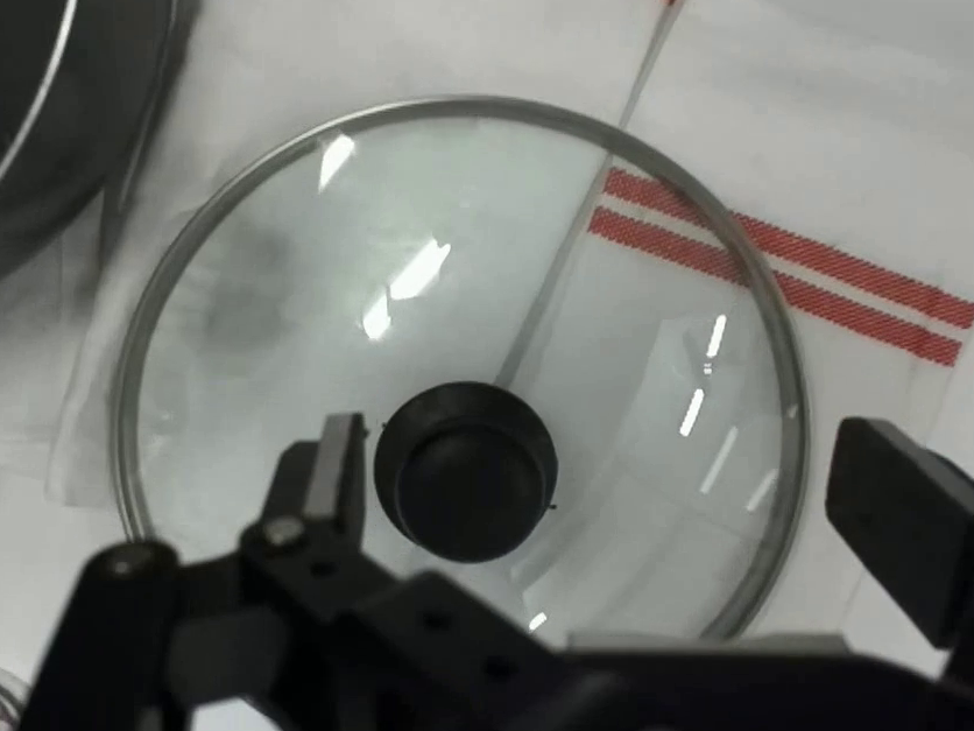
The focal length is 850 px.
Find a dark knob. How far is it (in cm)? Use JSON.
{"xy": [465, 454], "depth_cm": 25.1}
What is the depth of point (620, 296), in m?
0.305
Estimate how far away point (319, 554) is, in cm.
11.1
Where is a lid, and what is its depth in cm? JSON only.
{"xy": [465, 273], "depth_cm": 30.4}
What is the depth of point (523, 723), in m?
0.079
